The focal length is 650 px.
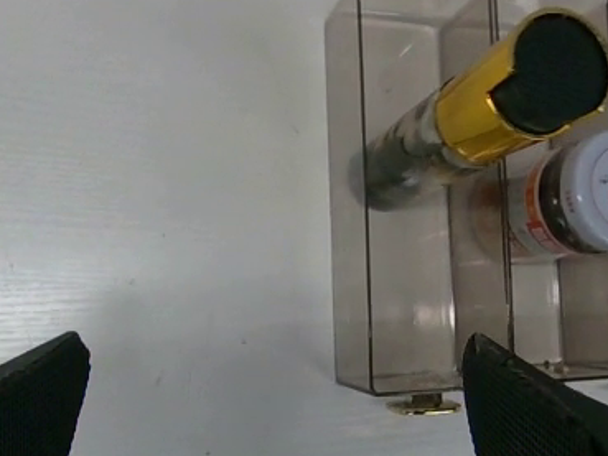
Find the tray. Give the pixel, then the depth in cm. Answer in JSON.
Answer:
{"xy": [404, 282], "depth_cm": 39.1}

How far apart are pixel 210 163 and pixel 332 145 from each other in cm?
7.4

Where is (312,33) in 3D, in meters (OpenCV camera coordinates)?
(0.005, -0.117, 0.398)

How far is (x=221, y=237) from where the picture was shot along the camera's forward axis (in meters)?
0.363

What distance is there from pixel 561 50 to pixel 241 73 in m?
0.197

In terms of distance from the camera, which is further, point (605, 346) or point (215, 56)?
point (605, 346)

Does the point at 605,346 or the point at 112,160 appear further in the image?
the point at 605,346

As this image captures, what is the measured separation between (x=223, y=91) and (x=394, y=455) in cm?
23.4

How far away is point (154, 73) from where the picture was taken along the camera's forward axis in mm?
366

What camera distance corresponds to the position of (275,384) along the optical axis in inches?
14.18

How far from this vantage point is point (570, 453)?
0.282ft

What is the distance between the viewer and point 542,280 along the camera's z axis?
0.420 metres

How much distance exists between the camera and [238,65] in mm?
381

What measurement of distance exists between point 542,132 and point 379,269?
165 mm

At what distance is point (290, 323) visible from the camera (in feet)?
1.207

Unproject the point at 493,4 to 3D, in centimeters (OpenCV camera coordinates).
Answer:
(10.4, -12.3, 36.4)

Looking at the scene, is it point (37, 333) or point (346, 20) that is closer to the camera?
point (37, 333)

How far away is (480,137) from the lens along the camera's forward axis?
0.853ft
